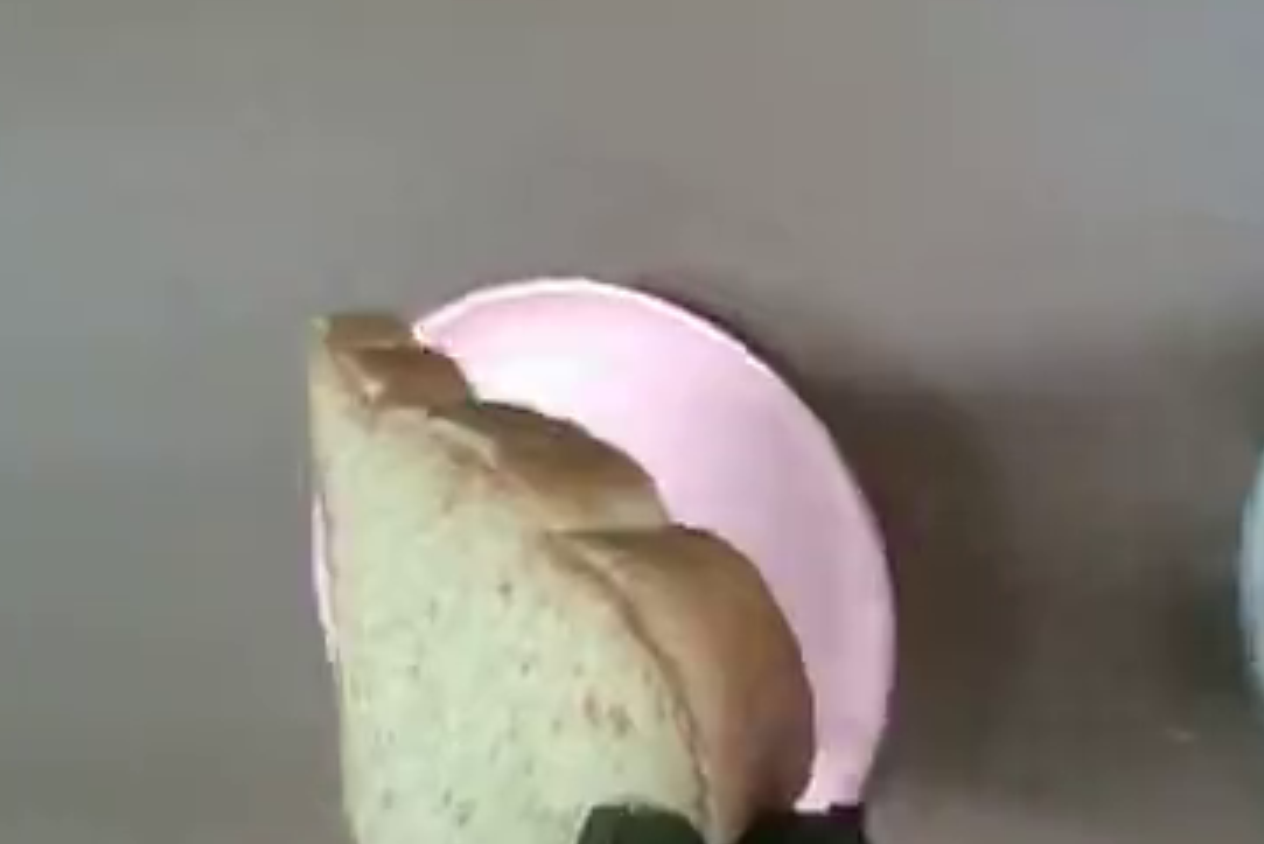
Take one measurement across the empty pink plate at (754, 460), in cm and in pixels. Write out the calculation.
Actual size ≈ 16.0 cm
Opposite edges: (539, 280), (888, 710)
Size in pixels = √((888 − 539)² + (710 − 280)²) = 554 px
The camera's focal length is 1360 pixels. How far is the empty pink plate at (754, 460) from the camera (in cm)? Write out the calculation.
Distance = focal length × actual size / size in pixels = 1360 × 16.0 / 554 = 39.3 cm
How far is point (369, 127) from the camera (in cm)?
44.2
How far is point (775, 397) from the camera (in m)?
0.38
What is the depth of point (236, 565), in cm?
49.7
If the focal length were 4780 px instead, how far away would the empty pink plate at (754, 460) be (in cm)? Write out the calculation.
Distance = focal length × actual size / size in pixels = 4780 × 16.0 / 554 = 138.1 cm
